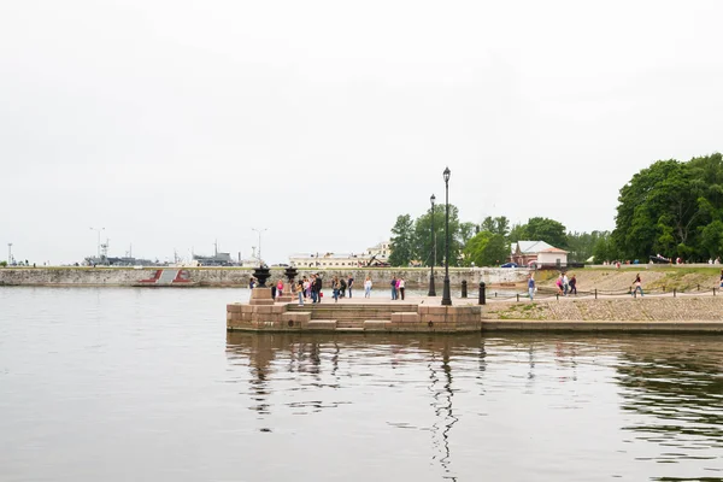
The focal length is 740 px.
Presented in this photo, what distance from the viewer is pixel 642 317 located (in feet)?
122

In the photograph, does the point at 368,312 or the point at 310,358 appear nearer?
the point at 310,358

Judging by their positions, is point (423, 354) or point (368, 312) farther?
point (368, 312)

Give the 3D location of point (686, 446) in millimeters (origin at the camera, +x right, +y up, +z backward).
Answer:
(6022, -3810, -13773)

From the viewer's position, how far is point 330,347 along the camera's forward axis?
1174 inches

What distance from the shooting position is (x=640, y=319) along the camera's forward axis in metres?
37.0

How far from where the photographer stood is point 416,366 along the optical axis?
24172 millimetres

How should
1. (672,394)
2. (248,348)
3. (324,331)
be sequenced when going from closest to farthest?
(672,394), (248,348), (324,331)

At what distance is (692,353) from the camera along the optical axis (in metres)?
28.1

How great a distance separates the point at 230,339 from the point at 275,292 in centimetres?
1083

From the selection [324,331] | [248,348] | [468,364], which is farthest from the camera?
[324,331]

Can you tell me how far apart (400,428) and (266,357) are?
40.2 ft

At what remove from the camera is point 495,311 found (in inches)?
1487

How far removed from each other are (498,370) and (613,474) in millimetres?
11594

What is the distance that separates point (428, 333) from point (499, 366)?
984cm

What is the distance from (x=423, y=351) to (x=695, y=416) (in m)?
13.0

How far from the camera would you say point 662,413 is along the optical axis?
16781mm

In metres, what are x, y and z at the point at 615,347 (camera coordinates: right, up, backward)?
(10.35, -4.35, -30.31)

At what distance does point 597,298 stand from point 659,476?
28.7 metres

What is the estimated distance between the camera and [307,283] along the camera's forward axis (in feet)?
145

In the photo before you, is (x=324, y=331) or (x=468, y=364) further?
(x=324, y=331)

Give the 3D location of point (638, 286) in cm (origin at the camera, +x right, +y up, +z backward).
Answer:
(1588, -260, -4266)

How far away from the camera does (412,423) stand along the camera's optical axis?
1570cm
